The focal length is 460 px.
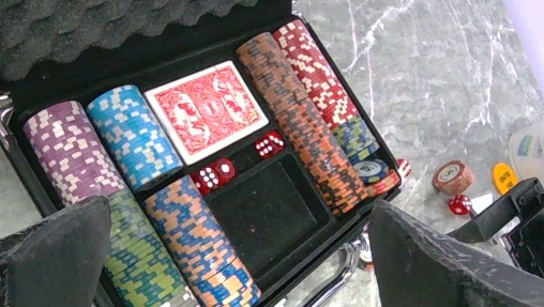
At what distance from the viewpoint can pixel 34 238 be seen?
4.01 inches

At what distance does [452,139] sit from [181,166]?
389 mm

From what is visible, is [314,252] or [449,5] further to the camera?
[449,5]

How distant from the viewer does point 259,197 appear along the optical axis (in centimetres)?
39.2

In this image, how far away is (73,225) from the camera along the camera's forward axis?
0.118 m

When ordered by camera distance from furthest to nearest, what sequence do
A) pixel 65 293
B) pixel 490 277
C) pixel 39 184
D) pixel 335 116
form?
pixel 335 116, pixel 39 184, pixel 65 293, pixel 490 277

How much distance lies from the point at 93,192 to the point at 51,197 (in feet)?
0.120

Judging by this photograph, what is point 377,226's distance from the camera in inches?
5.42

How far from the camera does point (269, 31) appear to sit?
421 millimetres

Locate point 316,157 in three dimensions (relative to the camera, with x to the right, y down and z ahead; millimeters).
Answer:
(37, 4, 397)

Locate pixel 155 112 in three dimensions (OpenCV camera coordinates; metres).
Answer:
(-0.088, -0.031, 0.347)

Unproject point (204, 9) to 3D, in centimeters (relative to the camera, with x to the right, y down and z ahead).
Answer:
(-5.5, -11.5, 36.7)

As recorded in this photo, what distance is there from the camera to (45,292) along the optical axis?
0.337ft

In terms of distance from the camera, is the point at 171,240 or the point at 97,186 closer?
the point at 97,186

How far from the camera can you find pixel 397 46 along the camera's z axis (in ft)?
1.932

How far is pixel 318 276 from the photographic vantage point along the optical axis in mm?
404

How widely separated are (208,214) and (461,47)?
1.676 ft

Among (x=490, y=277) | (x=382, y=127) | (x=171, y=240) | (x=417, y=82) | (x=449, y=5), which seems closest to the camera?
(x=490, y=277)

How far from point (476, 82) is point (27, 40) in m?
0.583

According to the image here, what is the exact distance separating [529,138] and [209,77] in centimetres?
48.5

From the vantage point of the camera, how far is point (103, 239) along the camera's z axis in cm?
14.2

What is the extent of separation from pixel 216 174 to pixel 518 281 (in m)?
0.285

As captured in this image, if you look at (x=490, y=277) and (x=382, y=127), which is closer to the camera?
(x=490, y=277)
